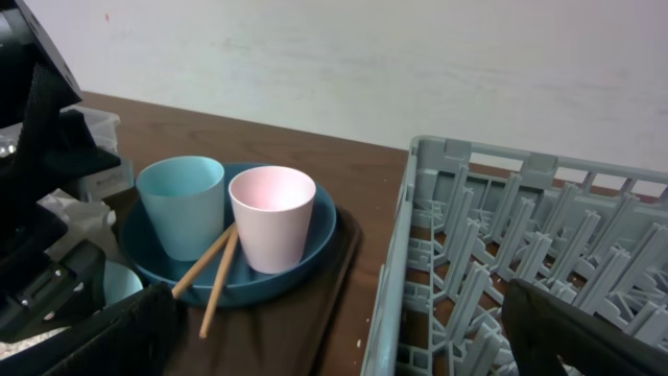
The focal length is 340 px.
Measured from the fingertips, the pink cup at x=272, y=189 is 241 mm away.
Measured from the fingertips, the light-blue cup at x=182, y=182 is 282 mm away.
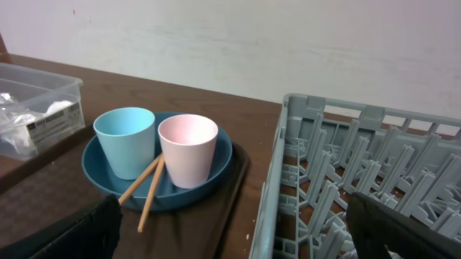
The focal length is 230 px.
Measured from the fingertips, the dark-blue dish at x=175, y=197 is 187 mm away.
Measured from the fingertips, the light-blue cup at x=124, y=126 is 283 mm away.
